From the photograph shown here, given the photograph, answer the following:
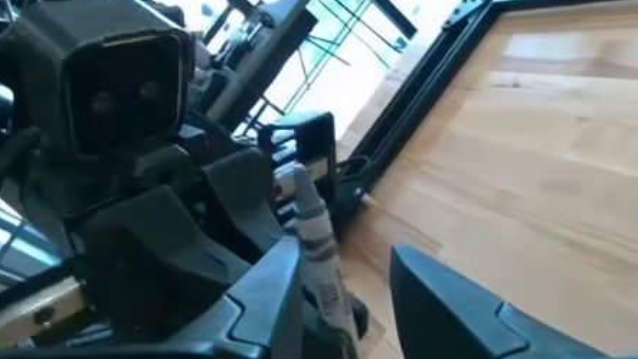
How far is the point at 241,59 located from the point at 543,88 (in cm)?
70.9

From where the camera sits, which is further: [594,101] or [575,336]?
[594,101]

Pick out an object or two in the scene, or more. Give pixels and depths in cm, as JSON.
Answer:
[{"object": "crayon", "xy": [317, 245], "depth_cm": 11.9}]

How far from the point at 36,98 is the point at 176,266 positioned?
3.15 inches

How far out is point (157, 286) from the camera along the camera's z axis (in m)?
0.151

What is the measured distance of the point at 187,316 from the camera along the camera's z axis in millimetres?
151

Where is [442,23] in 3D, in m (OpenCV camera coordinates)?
(0.182, -0.228, 0.686)

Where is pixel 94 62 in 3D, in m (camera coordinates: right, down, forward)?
(-0.071, -0.037, 0.146)

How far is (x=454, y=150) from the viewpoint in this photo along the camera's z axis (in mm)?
540

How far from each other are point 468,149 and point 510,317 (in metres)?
0.474

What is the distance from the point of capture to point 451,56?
628 millimetres

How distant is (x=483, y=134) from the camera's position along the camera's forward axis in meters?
0.516

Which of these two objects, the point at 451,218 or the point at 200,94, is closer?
the point at 451,218

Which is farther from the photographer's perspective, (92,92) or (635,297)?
(635,297)

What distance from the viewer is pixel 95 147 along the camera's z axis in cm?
16.3

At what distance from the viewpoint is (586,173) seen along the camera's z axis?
1.272ft

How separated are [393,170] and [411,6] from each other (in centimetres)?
290.3

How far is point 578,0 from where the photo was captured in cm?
51.6
